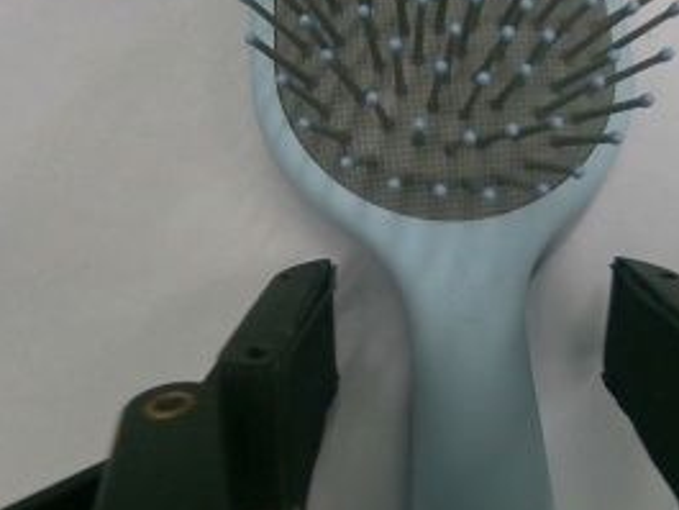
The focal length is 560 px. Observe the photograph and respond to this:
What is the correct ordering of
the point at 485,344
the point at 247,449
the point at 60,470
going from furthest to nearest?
the point at 60,470 > the point at 485,344 > the point at 247,449

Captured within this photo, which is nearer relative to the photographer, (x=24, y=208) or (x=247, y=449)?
(x=247, y=449)

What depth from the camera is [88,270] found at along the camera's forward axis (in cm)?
11.6

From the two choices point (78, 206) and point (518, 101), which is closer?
point (518, 101)

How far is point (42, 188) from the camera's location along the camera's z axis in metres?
0.120

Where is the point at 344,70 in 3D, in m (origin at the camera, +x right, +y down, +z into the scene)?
(0.001, -0.026, 0.081)

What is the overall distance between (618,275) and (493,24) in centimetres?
4.3

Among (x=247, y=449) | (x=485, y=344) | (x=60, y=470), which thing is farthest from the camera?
(x=60, y=470)

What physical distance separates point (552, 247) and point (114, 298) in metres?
0.088

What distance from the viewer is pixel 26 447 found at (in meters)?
0.112

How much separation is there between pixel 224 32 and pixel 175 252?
0.048 m

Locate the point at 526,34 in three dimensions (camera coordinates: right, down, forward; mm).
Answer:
(30, -35, 85)

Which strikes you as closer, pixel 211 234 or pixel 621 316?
pixel 621 316

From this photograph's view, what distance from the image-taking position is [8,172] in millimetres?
121

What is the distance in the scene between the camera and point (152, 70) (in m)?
0.122

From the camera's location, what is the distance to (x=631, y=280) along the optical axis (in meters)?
0.082

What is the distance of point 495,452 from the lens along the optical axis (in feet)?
0.252

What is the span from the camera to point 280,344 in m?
0.069

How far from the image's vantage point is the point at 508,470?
0.076 m

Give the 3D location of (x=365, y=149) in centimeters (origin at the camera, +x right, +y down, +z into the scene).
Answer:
(0.4, -1.6, 8.5)

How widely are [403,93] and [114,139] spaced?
2.63 inches

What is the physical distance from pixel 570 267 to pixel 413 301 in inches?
1.47
